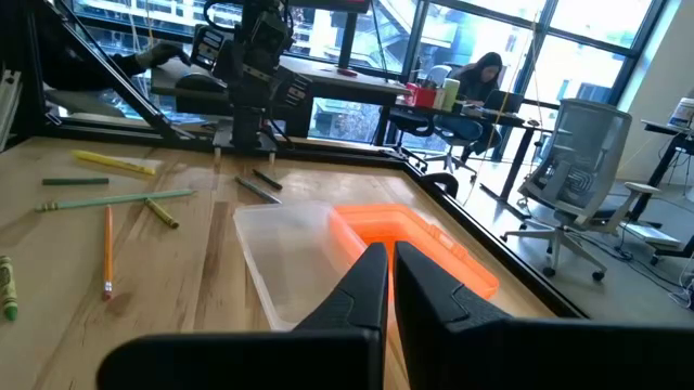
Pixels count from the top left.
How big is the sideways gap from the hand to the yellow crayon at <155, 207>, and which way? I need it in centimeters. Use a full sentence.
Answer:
The arm's lateral step to align the jaws with the yellow crayon at <155, 207> is 26.8 cm left.
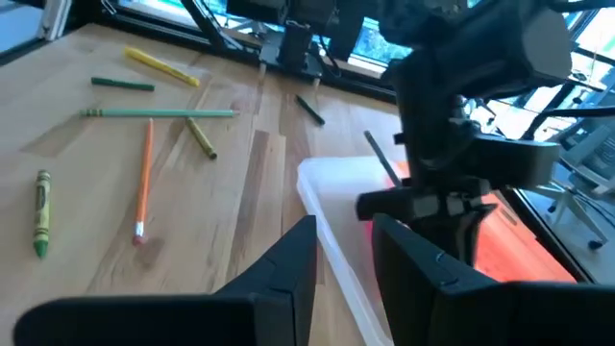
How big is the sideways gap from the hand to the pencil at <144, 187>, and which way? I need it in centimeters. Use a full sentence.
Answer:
The arm's lateral step to align the jaws with the pencil at <144, 187> is 17.1 cm left.
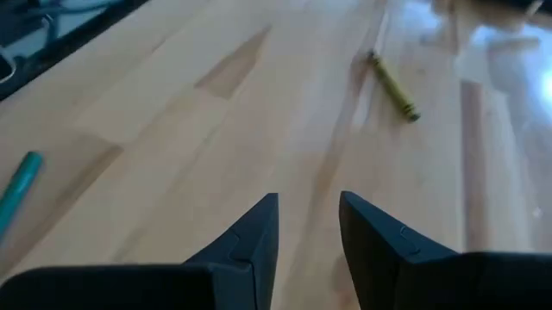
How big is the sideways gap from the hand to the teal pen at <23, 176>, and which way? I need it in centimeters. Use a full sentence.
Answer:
The arm's lateral step to align the jaws with the teal pen at <23, 176> is 15.2 cm left.
